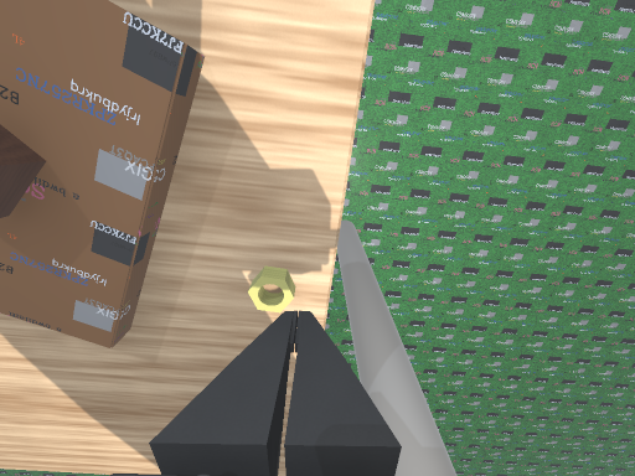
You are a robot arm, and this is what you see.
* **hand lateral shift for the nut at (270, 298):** Left 2.1 centimetres.
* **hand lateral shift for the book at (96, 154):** Left 9.6 centimetres.
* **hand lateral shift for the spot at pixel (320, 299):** Right 1.3 centimetres.
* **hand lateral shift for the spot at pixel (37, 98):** Left 11.4 centimetres.
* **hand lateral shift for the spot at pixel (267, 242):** Left 2.2 centimetres.
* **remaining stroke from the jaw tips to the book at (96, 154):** 1.5 centimetres.
